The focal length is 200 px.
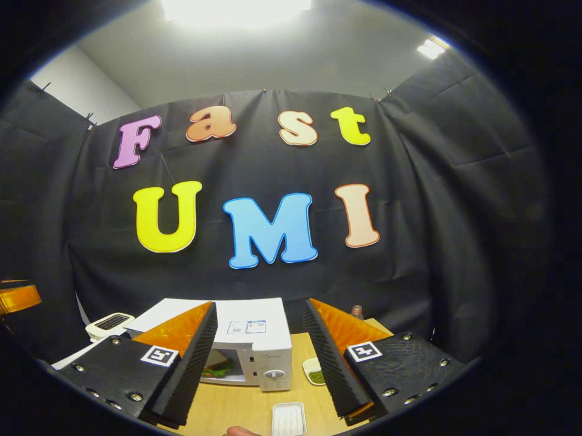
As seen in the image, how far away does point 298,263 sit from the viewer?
0.748m

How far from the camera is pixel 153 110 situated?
637 mm

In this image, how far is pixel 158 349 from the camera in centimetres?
5.4

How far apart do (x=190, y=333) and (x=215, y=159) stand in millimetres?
746

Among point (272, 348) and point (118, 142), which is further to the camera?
point (118, 142)

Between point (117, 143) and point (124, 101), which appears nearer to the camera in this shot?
point (117, 143)

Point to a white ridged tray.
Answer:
(288, 417)

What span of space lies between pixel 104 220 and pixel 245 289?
2.346 ft

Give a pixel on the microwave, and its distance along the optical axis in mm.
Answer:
[254, 338], 329 mm

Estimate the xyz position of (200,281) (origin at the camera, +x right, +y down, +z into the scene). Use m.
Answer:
(-0.340, 0.282, 0.651)

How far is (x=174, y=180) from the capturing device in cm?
65.1

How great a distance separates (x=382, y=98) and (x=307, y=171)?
0.796 meters

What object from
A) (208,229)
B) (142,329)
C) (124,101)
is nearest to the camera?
(142,329)

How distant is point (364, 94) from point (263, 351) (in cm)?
142.9

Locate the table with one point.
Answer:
(236, 406)

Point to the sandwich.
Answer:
(218, 366)

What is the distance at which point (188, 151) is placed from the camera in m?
0.672

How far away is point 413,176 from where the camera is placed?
30.96 inches

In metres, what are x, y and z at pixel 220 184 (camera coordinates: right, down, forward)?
(-0.268, -0.148, 0.710)

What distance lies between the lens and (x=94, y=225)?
52.3 centimetres

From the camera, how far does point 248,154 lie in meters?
0.742
